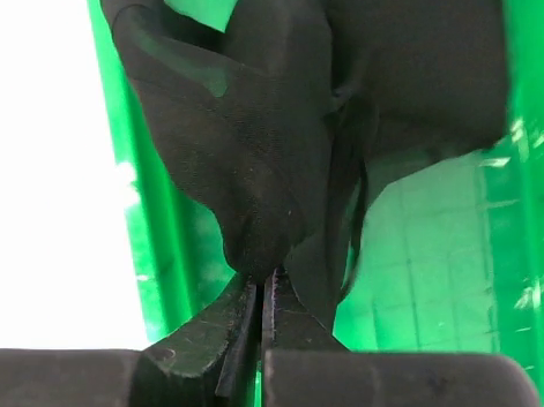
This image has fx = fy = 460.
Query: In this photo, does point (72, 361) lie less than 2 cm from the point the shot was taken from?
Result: no
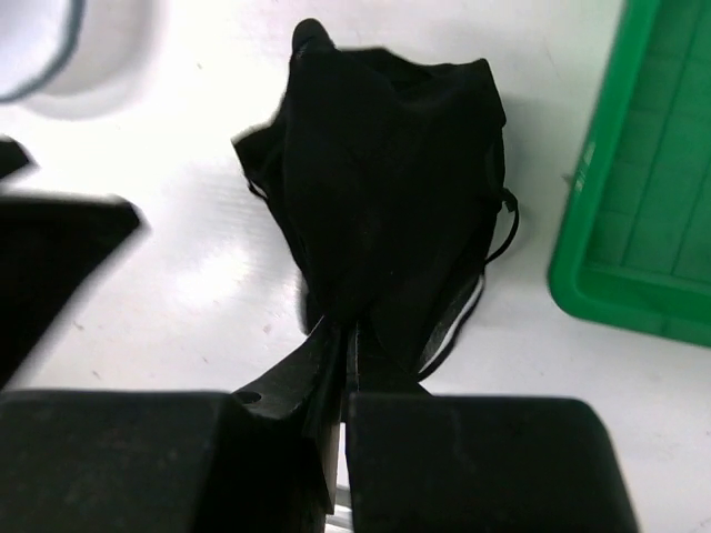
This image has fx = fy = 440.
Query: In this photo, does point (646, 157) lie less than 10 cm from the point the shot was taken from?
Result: no
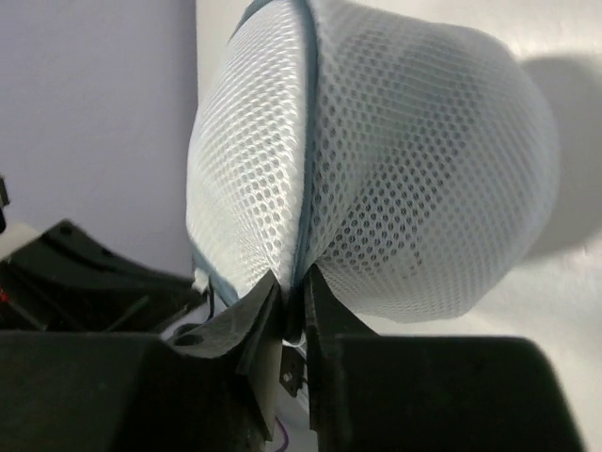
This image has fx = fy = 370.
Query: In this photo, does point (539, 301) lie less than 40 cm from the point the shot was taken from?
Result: yes
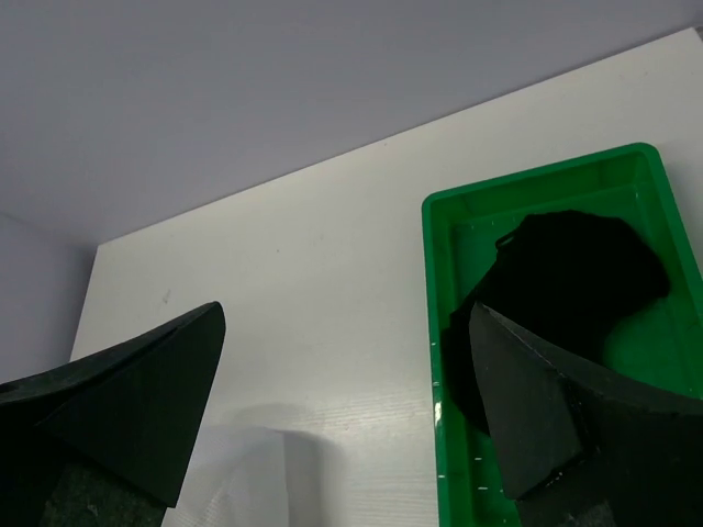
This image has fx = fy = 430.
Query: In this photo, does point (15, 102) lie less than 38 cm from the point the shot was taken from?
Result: no
